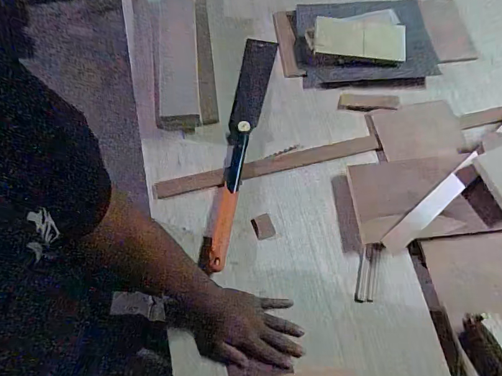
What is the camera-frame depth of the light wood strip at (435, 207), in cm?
67.4
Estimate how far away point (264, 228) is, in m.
0.69
